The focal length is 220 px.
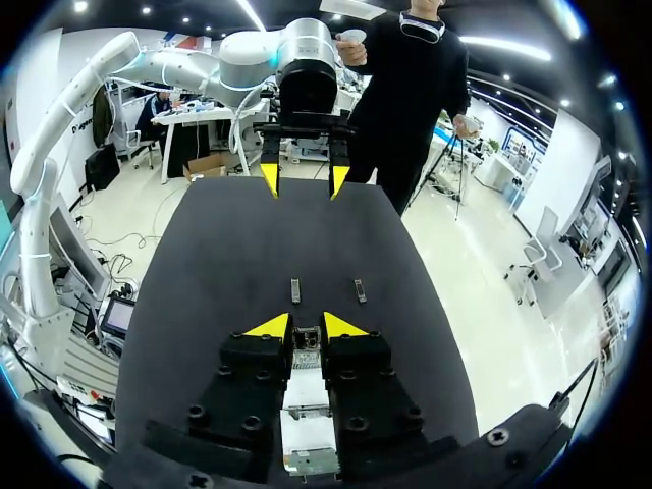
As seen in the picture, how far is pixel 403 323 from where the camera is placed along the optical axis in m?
0.379

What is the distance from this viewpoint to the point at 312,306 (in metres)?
0.394

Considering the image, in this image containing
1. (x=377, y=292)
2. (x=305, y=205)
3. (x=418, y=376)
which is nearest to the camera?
(x=418, y=376)

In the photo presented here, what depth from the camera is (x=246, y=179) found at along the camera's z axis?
0.673 meters

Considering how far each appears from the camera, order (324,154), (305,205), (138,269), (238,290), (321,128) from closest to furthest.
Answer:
(321,128) < (238,290) < (305,205) < (138,269) < (324,154)

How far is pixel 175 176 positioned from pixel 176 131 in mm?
538

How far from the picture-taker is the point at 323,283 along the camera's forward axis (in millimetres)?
432

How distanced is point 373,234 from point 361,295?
19.5 cm

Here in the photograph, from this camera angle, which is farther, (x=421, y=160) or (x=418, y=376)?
(x=421, y=160)

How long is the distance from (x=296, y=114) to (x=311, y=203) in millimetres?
379

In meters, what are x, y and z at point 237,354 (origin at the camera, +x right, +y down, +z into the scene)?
(-0.032, 0.049, 0.077)

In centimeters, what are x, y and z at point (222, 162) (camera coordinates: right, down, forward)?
(-95.1, -78.7, 200.5)

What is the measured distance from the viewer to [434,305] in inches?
16.27

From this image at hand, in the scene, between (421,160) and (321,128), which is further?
(421,160)

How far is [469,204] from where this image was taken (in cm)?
253.2

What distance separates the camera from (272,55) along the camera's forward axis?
0.881 ft

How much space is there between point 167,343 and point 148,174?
2.715 metres

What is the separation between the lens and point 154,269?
1.282ft

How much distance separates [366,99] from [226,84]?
0.587 m

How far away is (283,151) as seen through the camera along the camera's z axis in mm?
2526

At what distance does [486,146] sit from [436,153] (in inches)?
41.84

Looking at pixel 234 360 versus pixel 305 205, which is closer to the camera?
pixel 234 360

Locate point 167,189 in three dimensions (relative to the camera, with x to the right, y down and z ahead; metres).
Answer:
(-1.542, -0.506, 1.851)
